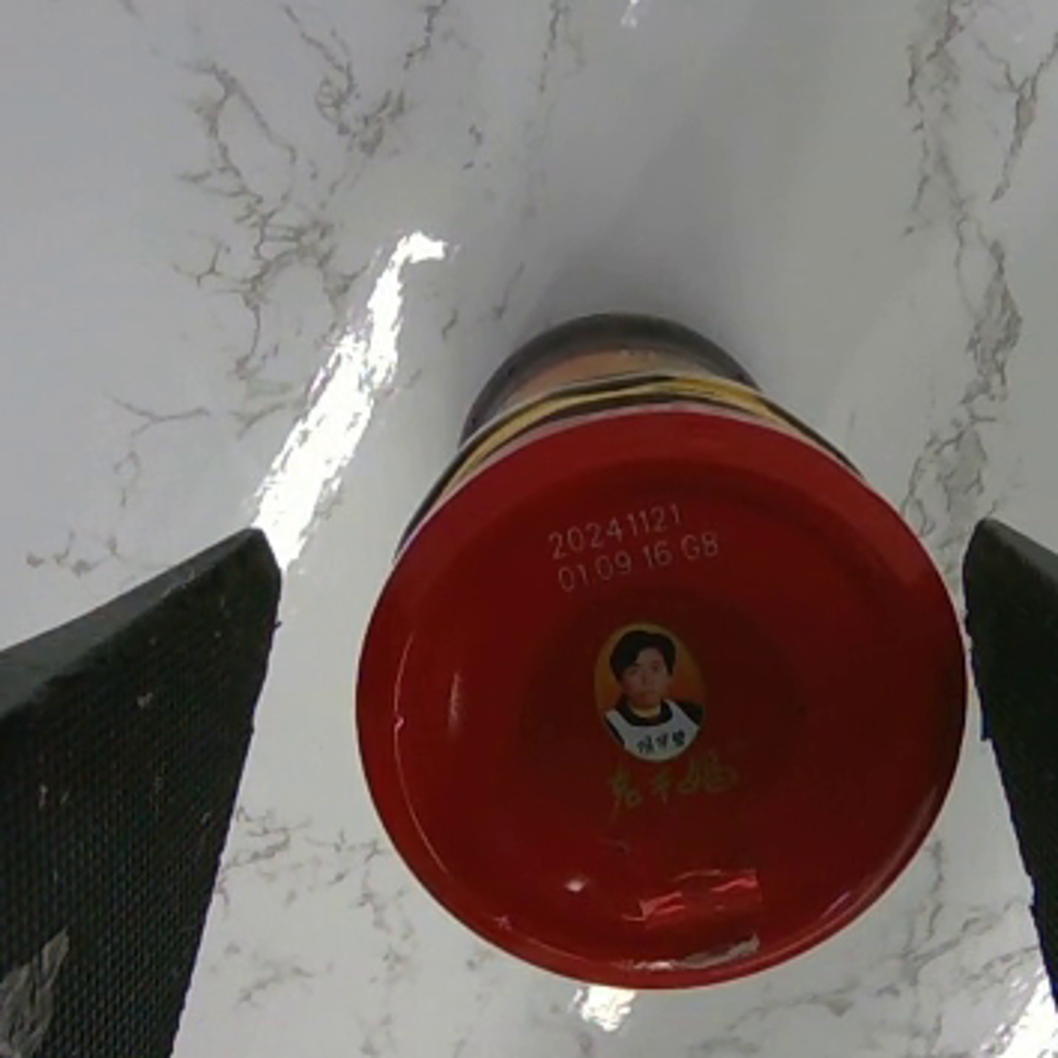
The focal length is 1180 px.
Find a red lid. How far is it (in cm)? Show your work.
Position in the image: (673, 820)
Endpoints: (449, 910), (868, 491)
Apparent span = √((868 − 449)² + (910 − 491)²) = 593 px
Physical span ≈ 6.4 cm
Distance from the camera = focal length × physical span / apparent span = 1180 × 6.4 / 593 = 12.7 cm
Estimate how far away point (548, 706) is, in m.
0.12
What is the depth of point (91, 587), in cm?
25.6
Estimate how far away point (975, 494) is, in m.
0.26
